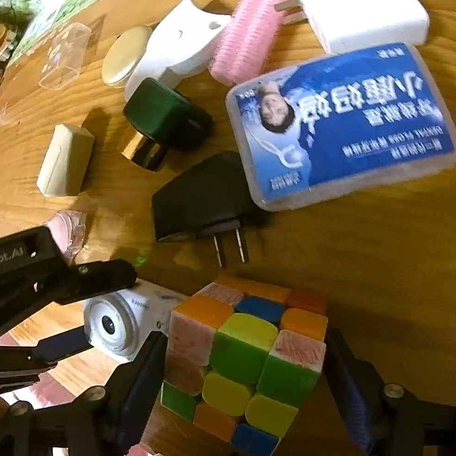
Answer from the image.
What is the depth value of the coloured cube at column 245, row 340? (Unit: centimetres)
around 8.7 centimetres
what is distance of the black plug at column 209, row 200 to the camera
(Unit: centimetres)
around 12.7 centimetres
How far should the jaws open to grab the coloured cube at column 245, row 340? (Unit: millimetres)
around 18 millimetres
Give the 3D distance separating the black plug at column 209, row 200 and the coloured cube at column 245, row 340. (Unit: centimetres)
around 6.8 centimetres
